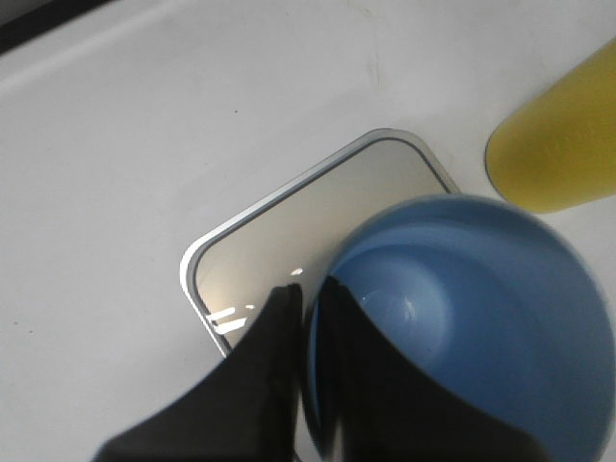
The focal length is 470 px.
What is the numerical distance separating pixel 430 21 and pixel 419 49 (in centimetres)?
2.1

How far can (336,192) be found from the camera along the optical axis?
0.771ft

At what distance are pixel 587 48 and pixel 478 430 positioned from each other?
31.6 centimetres

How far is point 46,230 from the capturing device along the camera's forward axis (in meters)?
0.258

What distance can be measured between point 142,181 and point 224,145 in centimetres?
5.0

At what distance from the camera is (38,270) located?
0.831ft

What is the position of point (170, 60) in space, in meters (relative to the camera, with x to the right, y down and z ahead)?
(-0.082, -0.089, 0.282)

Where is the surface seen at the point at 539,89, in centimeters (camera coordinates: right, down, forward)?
(14.3, -7.5, 29.5)

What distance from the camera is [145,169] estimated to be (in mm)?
268

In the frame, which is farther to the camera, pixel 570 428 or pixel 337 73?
pixel 337 73

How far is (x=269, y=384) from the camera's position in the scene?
75 millimetres

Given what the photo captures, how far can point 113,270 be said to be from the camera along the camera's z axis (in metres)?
0.256

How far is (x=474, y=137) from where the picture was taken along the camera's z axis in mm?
286

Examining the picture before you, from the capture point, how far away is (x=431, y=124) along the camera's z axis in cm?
28.5

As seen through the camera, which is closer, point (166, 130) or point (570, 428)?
point (570, 428)

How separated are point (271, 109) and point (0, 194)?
0.156m

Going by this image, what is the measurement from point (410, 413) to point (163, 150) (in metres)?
0.235

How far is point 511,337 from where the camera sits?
16.2cm

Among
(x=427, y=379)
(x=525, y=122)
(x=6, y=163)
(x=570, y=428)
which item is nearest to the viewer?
(x=427, y=379)

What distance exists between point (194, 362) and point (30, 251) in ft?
0.349

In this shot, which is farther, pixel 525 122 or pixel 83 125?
pixel 83 125

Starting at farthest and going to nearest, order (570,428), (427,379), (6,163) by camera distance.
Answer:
(6,163) → (570,428) → (427,379)

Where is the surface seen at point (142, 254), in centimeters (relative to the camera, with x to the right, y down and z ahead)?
(-9.1, 2.5, 25.9)
